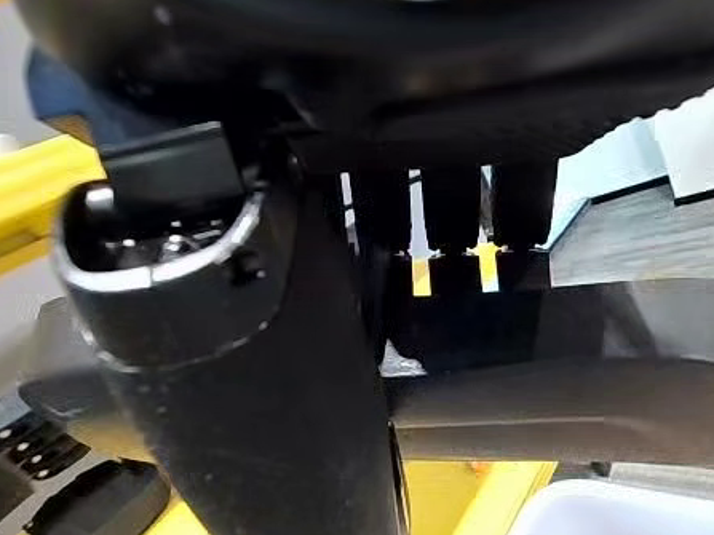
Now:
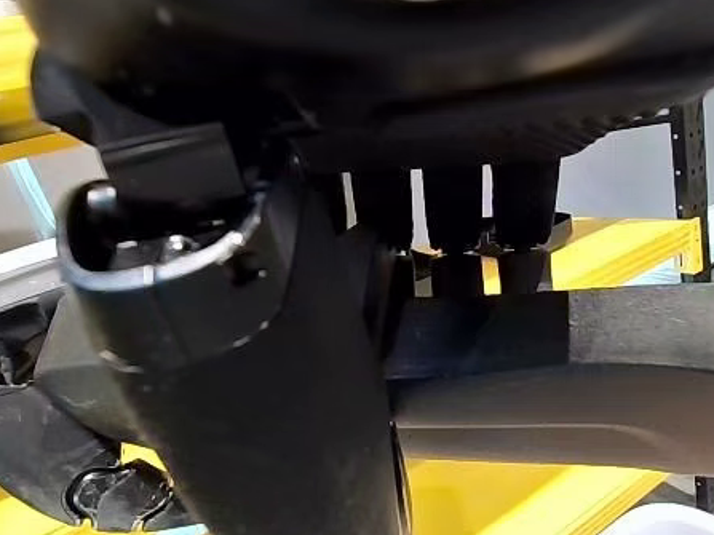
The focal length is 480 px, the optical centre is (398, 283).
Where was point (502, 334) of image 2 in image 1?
on the gripper
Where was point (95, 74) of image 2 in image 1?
on the gripper
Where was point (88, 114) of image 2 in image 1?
on the gripper
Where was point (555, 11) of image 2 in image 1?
on the gripper
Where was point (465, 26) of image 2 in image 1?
on the gripper
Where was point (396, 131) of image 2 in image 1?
on the gripper
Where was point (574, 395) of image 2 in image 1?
on the gripper
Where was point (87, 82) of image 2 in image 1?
on the gripper
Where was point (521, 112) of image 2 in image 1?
on the gripper
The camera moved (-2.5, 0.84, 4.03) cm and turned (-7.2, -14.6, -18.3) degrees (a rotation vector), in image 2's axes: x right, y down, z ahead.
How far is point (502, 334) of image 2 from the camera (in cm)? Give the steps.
In image 1: it moves with the camera, so can't triangulate
Estimated depth ≈ 8.6 cm
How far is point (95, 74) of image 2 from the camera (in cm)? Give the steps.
In image 1: it moves with the camera, so can't triangulate
Estimated depth ≈ 5.5 cm
